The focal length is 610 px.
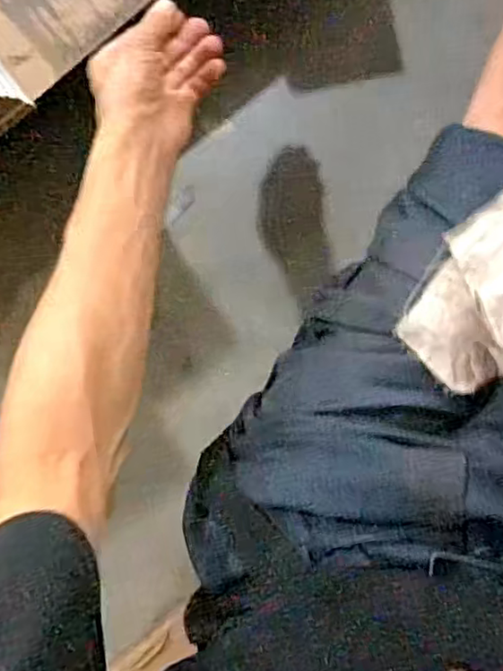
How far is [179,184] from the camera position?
2.270 feet

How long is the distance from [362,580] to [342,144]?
46.5 centimetres

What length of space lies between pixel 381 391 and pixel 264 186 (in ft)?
1.06

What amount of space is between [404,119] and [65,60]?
1.113ft

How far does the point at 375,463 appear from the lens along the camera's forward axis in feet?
1.35

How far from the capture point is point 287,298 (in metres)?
0.67

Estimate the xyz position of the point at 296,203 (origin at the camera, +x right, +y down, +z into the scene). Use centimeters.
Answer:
(5.1, -14.3, 65.1)

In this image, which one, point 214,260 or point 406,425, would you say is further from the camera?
point 214,260

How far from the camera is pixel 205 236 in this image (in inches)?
27.50

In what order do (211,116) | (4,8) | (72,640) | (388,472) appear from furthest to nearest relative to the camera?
(211,116)
(4,8)
(388,472)
(72,640)

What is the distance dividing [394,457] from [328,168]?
1.265 ft

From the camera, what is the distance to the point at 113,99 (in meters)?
0.43

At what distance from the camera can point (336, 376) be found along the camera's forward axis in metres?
0.44

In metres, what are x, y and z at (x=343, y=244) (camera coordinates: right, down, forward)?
(0.110, -0.108, 0.699)

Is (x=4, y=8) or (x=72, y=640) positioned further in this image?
(x=4, y=8)

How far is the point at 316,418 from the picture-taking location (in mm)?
436

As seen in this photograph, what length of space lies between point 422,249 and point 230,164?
308 millimetres

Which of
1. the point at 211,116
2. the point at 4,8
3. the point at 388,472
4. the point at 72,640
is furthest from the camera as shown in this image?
the point at 211,116

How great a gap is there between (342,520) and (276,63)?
48.0cm

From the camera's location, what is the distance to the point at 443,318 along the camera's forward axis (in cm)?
41.9

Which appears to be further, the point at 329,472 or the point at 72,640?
the point at 329,472

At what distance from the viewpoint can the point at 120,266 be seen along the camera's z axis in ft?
1.37

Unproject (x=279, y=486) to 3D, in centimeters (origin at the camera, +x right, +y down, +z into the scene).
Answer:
(2.2, 10.5, 42.8)
